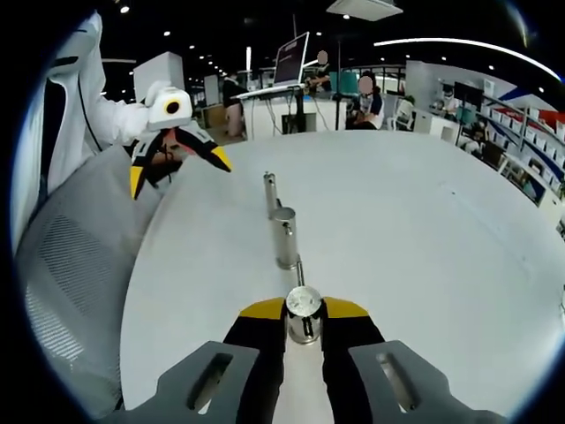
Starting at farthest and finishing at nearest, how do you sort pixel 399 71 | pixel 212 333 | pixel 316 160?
pixel 399 71 > pixel 316 160 > pixel 212 333

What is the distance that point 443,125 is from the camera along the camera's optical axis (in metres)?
2.304

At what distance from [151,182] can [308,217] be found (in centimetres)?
84.4

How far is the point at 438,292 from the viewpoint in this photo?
0.463ft

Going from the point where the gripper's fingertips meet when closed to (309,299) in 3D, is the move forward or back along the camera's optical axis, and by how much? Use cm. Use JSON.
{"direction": "back", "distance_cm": 2.5}

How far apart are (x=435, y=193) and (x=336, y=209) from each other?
0.735 ft

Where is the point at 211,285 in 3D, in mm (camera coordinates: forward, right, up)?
(171, -86, -73)

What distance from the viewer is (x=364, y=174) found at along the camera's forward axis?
34.9cm

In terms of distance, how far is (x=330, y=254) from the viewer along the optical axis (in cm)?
19.9

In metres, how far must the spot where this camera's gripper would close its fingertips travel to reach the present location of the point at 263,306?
0.039

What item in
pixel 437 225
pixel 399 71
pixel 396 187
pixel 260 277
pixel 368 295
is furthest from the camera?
pixel 399 71

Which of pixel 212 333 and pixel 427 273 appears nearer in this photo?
pixel 212 333

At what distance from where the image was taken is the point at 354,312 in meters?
0.086

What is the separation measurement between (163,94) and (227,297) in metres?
0.299

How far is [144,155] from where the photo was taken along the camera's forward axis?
19.6 centimetres

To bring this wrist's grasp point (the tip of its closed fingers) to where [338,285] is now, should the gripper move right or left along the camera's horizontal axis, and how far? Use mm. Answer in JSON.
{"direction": "right", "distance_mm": 39}

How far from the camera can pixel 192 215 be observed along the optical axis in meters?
0.271

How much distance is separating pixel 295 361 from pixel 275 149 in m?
0.477

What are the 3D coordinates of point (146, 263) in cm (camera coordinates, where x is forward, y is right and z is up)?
(19.0, -20.1, -6.6)

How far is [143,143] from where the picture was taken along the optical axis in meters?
0.204

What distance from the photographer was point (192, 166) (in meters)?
0.452

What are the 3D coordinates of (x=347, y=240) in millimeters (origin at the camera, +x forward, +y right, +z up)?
(214, 63, -30)

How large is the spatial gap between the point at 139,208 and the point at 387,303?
421mm

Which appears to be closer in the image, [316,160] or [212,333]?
[212,333]

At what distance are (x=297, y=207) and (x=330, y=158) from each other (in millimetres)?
204

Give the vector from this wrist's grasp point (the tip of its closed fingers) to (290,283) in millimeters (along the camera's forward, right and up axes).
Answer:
(48, -7, -4)
